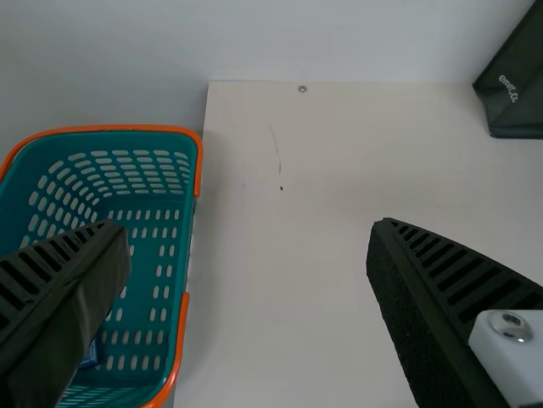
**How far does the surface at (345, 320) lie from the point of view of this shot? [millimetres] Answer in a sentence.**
The surface at (345, 320) appears at a camera distance of 419 mm.

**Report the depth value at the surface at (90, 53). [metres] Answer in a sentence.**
The distance between the lens and the surface at (90, 53) is 0.545 m.

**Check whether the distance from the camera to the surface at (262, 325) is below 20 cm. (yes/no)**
no

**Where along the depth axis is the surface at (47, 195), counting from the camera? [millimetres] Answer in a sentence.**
The distance between the lens and the surface at (47, 195) is 500 mm.

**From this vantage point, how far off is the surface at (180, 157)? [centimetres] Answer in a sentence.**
The distance from the camera to the surface at (180, 157) is 53.5 cm.

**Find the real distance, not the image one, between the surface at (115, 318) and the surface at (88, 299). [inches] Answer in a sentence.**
The distance separating the surface at (115, 318) and the surface at (88, 299) is roughly 21.1 in.

